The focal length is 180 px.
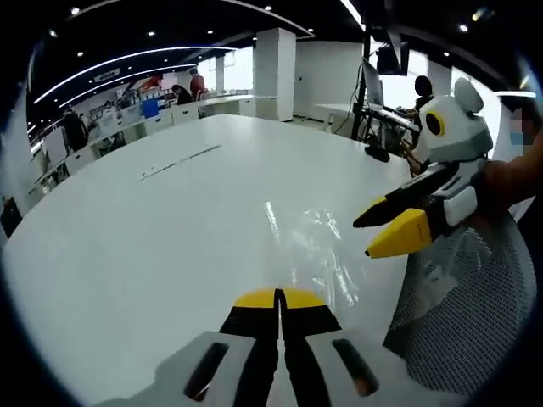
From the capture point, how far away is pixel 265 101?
362.6 cm

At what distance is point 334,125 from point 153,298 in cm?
266.8

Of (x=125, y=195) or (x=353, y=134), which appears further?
(x=353, y=134)

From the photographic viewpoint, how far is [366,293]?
7.13 inches

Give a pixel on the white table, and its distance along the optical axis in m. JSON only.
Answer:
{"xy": [153, 245], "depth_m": 0.224}

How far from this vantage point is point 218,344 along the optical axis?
48 mm

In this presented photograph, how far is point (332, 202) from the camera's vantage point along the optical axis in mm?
328

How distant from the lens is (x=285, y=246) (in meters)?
0.24

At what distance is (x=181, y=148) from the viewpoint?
1.818 ft

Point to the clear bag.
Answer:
(310, 242)

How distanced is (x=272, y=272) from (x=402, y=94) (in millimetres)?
4403

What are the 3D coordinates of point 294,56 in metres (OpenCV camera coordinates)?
(0.477, -3.759, 3.408)

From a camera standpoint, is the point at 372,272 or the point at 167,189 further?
the point at 167,189

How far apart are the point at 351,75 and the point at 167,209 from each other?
4.86 metres

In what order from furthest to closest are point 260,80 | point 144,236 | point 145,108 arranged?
1. point 260,80
2. point 145,108
3. point 144,236

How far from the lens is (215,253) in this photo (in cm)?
22.6

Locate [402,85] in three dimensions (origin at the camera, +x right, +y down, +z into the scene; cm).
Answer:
(272.6, -256.1, 248.5)

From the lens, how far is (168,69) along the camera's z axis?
4372 millimetres

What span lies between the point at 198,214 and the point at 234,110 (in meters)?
3.06
